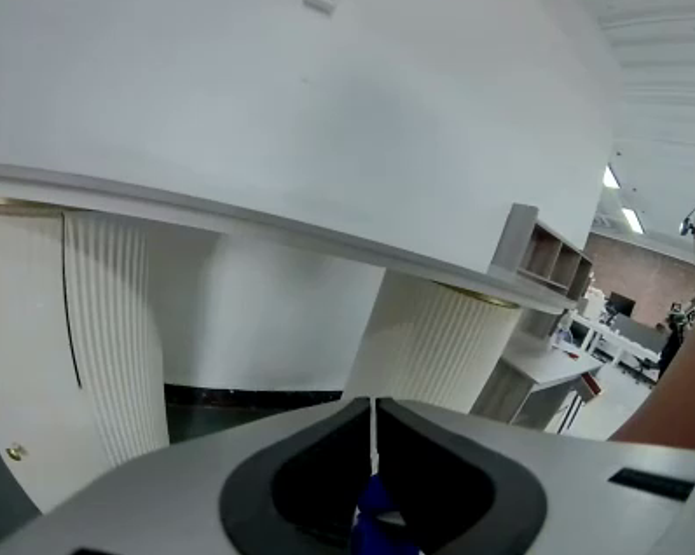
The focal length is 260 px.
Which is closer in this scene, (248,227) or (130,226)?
(248,227)

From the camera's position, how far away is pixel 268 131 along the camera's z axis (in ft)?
2.081

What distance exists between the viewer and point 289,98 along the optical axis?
0.617m

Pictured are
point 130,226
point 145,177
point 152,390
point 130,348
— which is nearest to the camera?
point 130,226

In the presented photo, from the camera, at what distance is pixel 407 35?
63.4cm

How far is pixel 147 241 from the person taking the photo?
1.039 feet

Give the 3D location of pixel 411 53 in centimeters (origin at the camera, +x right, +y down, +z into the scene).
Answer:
(18.8, -70.6, 65.9)

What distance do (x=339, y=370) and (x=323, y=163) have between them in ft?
2.445

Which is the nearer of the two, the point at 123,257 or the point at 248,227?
the point at 248,227

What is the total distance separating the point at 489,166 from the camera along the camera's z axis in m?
0.903

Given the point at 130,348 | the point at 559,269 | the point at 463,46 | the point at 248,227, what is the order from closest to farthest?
the point at 248,227 < the point at 130,348 < the point at 463,46 < the point at 559,269

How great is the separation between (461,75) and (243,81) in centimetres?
71.7

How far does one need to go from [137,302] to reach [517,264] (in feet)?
3.947

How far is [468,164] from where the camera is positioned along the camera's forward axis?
86.9 centimetres

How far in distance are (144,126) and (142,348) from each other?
54.4 centimetres

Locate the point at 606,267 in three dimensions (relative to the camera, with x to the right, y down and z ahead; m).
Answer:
(5.412, -0.165, 4.083)

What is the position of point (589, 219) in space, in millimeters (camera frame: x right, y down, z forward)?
(1599, -385, 1328)

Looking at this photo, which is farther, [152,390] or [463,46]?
[463,46]

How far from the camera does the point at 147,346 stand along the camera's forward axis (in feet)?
1.229

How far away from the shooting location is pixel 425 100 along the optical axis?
28.75 inches

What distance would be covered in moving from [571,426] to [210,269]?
3.193 meters

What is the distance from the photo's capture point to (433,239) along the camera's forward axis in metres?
0.930

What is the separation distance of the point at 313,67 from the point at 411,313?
0.687 meters
